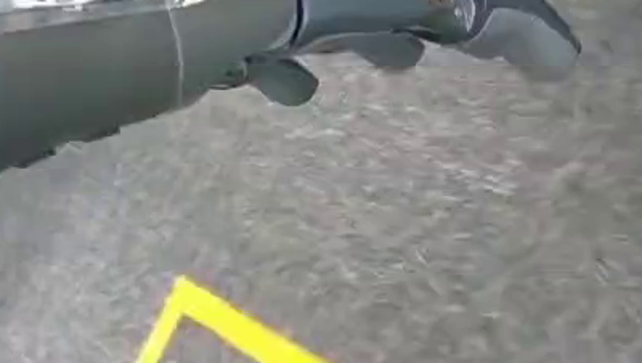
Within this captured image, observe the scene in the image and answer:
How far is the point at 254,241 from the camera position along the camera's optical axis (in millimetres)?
863

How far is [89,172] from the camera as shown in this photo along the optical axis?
1.144m

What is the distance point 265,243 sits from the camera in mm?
850

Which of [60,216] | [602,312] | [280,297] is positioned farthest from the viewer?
[60,216]

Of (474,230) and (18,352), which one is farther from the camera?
(18,352)

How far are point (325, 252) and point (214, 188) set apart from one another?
8.94 inches

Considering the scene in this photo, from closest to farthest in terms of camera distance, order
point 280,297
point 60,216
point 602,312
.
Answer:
point 602,312, point 280,297, point 60,216

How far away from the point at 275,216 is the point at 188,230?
0.148 meters

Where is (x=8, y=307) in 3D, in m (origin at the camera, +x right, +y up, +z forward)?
(-0.482, -0.199, 1.133)

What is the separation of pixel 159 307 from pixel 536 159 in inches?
20.65

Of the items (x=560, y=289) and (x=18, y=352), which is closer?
(x=560, y=289)

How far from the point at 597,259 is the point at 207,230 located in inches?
20.24

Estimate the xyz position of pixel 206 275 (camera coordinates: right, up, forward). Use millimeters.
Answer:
(-141, -119, 888)

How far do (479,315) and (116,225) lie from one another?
1.976 ft

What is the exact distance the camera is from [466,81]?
0.763 m

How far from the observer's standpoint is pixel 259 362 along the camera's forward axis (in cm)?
78.6

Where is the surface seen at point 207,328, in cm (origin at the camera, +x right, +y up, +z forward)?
(-13.5, -17.9, 85.2)

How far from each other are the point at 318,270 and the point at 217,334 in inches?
6.20

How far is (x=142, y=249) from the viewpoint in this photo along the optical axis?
984 millimetres

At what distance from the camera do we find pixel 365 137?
82.1cm

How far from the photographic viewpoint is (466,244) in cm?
68.0

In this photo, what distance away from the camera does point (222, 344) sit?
83.2 cm

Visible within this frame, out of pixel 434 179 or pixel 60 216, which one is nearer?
pixel 434 179
